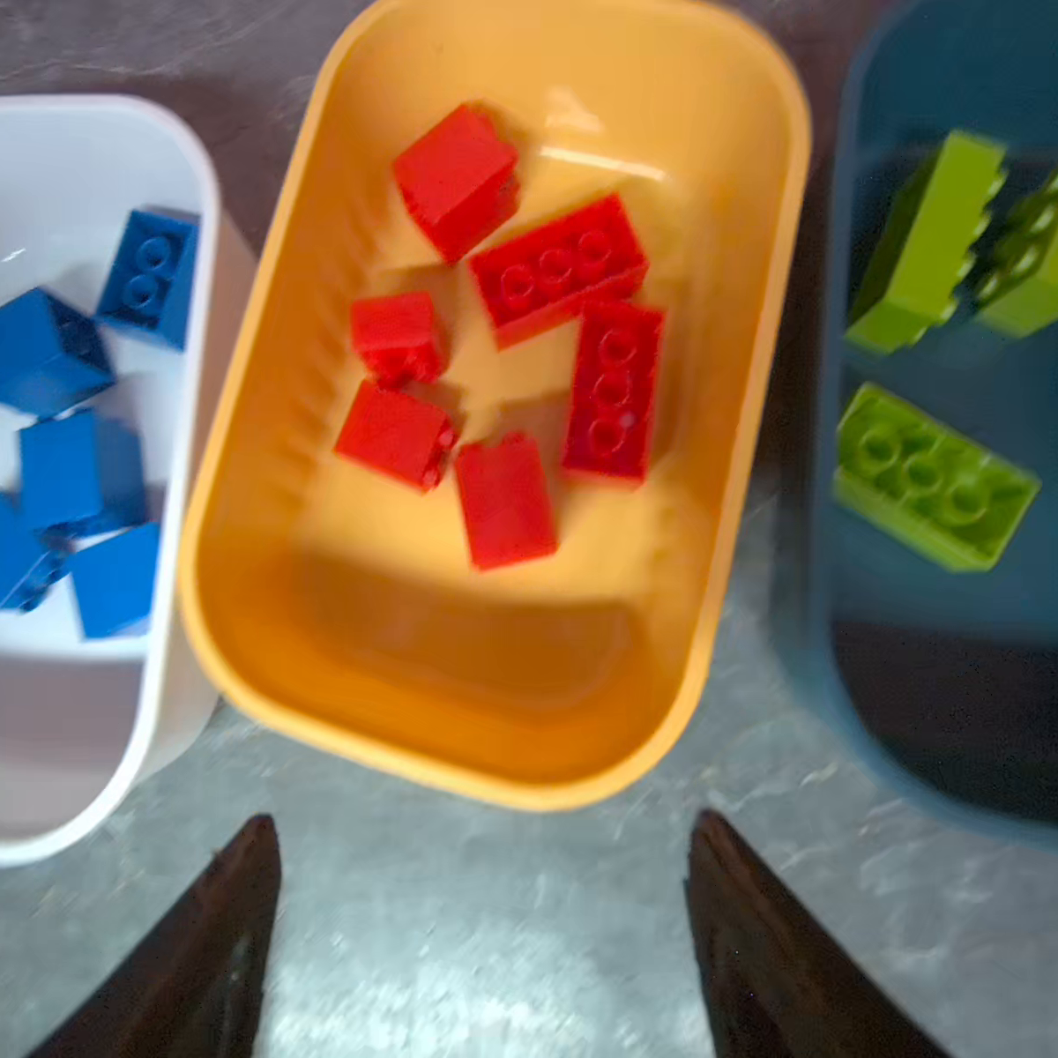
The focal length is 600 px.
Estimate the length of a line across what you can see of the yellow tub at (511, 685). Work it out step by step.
Actual size ≈ 16.3 cm
Edge pixels: (243, 326), (756, 436)
Size in pixels = √((756 − 243)² + (436 − 326)²) = 525 px
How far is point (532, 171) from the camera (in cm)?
25.7
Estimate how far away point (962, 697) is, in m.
0.214
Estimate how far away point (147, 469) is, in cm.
26.1
